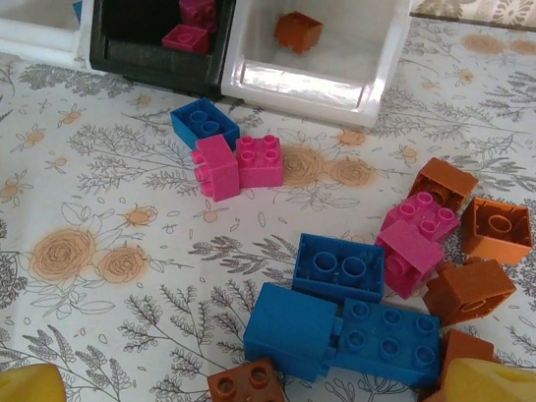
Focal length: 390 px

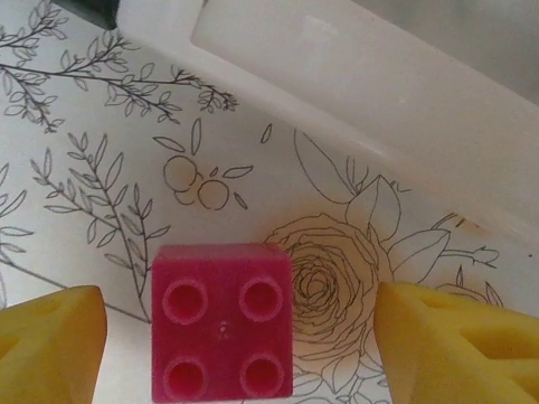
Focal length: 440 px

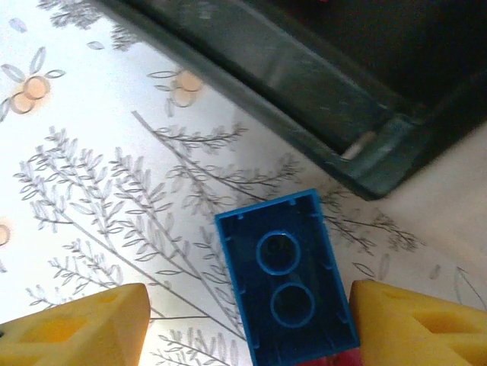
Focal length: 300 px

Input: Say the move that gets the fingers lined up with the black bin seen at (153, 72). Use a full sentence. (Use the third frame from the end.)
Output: For the TCP to aim directly at the black bin seen at (153, 72), the required in-plane correction is 78mm to the left and 61mm up.
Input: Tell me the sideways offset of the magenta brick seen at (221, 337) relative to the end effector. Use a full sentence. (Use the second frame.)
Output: In the left-right direction, the magenta brick seen at (221, 337) is displaced from the claw by 4mm to the left.
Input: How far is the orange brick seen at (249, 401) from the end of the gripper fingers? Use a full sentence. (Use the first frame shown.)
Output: From the fingertips, the distance to the orange brick seen at (249, 401) comes to 89mm.
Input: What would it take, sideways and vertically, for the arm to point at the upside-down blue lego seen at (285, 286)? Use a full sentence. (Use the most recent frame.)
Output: In its own frame, the gripper should go toward the upside-down blue lego seen at (285, 286) by 11mm to the right and 7mm up.
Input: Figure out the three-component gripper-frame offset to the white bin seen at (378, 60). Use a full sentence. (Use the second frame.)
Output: For the jaws to reach the white bin seen at (378, 60), they need to travel 24mm to the right, 51mm up and 7mm forward.
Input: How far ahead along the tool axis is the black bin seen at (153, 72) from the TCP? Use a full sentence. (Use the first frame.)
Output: Along the tool axis, the black bin seen at (153, 72) sits beyond the tool tip by 272mm.
